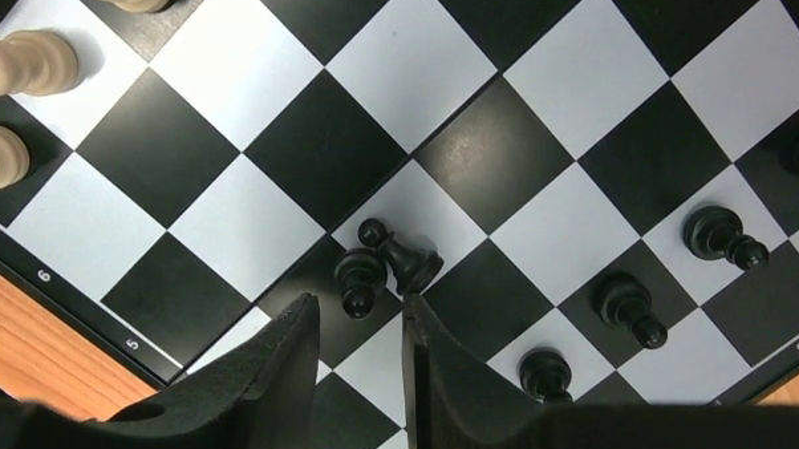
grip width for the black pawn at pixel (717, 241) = 0.5 inches
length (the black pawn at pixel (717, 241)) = 0.8 inches
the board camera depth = 5.8 inches
